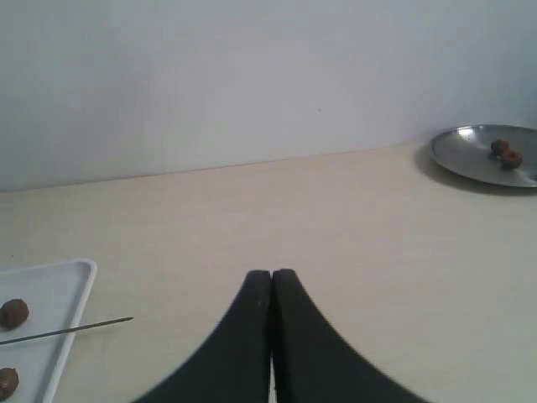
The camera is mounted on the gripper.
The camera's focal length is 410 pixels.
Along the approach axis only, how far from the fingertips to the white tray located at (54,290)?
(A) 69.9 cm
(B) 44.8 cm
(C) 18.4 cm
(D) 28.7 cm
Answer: D
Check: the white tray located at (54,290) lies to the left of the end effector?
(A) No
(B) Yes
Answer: B
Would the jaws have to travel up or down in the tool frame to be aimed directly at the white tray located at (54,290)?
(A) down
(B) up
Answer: A
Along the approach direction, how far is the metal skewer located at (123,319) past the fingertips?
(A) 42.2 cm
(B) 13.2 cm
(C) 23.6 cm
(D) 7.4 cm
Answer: C
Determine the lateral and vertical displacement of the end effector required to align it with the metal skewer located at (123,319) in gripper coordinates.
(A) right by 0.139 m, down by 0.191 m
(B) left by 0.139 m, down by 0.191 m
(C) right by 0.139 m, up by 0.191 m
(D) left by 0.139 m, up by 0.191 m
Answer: B
